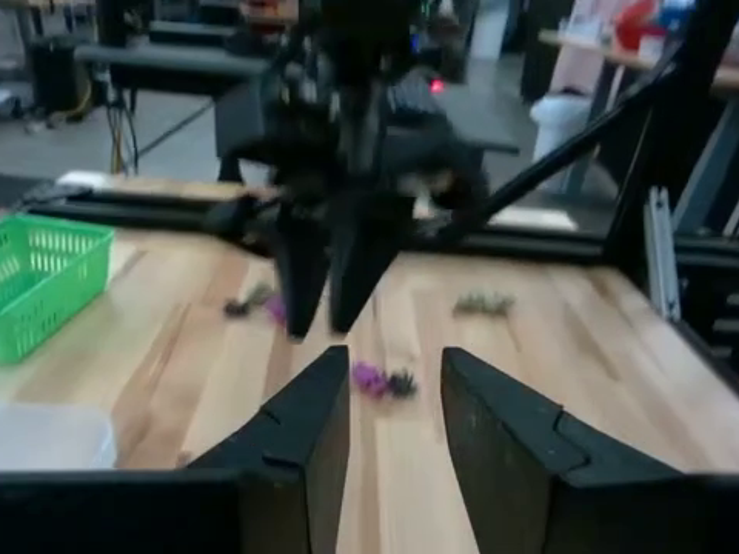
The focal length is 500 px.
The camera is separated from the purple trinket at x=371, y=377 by 39 centimeters.
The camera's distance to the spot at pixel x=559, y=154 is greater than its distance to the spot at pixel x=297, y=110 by 31 centimeters.
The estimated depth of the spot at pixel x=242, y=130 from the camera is 26 centimeters.
